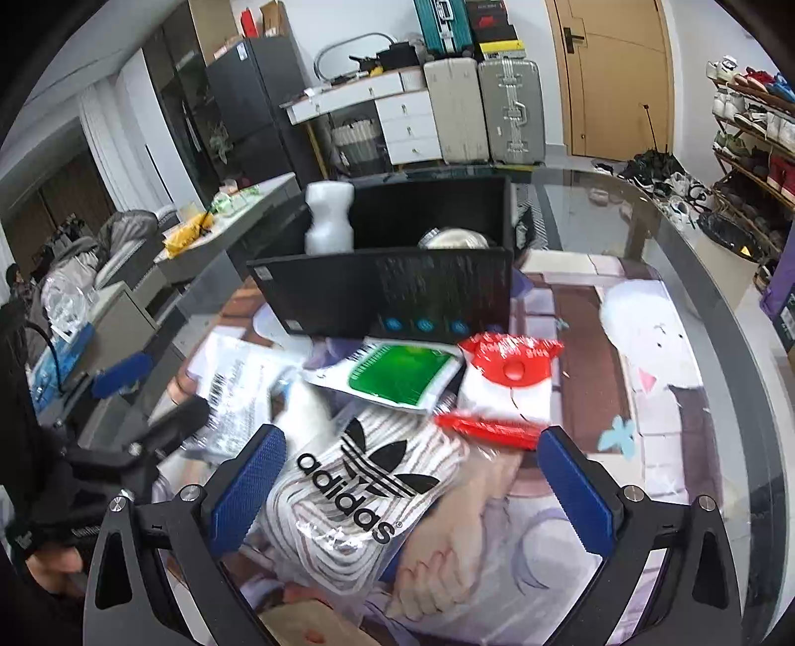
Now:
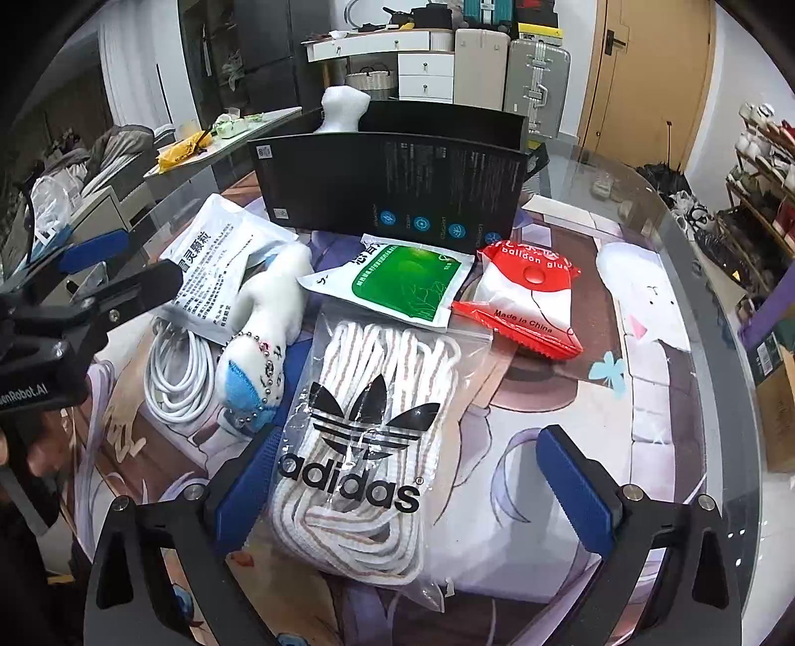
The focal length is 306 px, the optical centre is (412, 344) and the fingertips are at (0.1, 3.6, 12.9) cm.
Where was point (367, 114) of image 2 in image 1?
[355, 204]
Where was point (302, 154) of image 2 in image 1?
[301, 275]
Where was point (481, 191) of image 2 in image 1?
[475, 291]
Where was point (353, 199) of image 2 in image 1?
[357, 309]
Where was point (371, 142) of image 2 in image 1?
[362, 262]
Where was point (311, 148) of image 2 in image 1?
[307, 270]
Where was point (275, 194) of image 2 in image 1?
[283, 309]
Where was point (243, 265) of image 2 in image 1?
[268, 399]
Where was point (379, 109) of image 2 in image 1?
[365, 198]
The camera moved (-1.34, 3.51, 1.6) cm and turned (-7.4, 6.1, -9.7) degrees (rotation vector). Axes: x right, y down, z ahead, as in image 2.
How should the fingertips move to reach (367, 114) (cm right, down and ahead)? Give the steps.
Same point in image 1: (355, 204)
Lens distortion: too large to triangulate
Depth by eye: about 21.4 cm
Right of the camera: about -4.0 cm
Down from the camera: about -20.5 cm
From the fingertips = (right, down, depth) - fingertips = (-4.0, -20.5, 21.4) - (0.1, 3.6, 12.9) = (-4.1, -24.1, 8.5) cm
Is that point where the fingertips would close? no
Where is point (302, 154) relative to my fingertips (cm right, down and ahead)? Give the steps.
Same point in image 1: (301, 275)
Lens distortion: too large to triangulate
Depth by eye: about 15.0 cm
Right of the camera: about -6.6 cm
Down from the camera: about -11.4 cm
From the fingertips = (right, down, depth) - fingertips = (-6.6, -11.4, 15.0) - (0.1, 3.6, 12.9) = (-6.7, -15.0, 2.1) cm
Is that point where the fingertips would close? no
